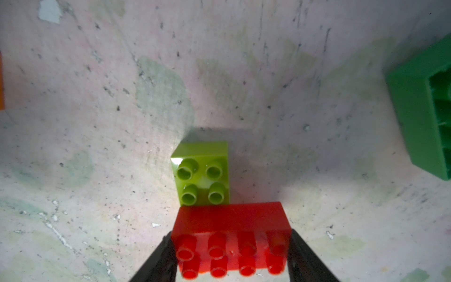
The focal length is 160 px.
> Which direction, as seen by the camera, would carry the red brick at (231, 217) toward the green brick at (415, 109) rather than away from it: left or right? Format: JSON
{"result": "right"}
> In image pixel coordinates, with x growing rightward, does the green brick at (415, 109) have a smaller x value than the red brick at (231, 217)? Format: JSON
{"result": "no"}
